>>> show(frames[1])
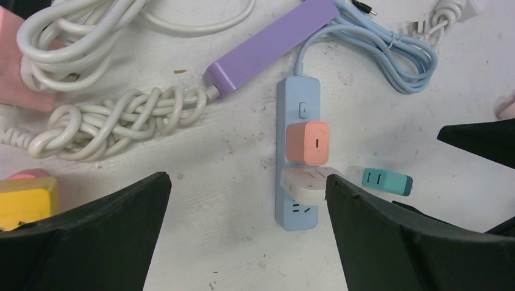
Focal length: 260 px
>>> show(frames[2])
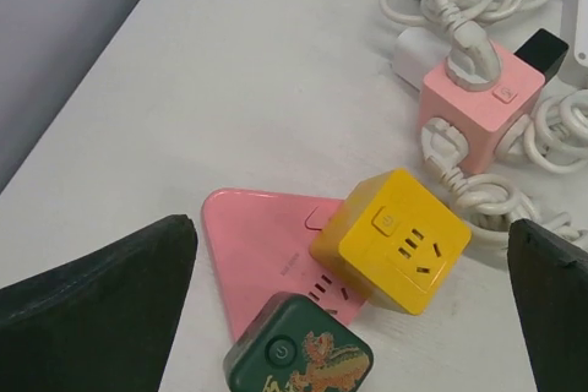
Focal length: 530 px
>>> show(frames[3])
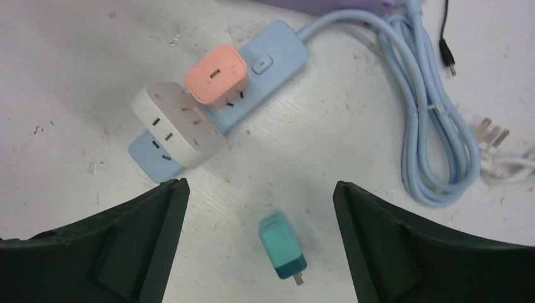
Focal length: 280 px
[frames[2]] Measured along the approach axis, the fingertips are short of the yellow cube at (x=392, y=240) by 6 cm.
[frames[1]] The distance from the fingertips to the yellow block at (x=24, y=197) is 14 cm.
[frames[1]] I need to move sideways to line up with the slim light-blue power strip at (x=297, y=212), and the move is 5 cm right.
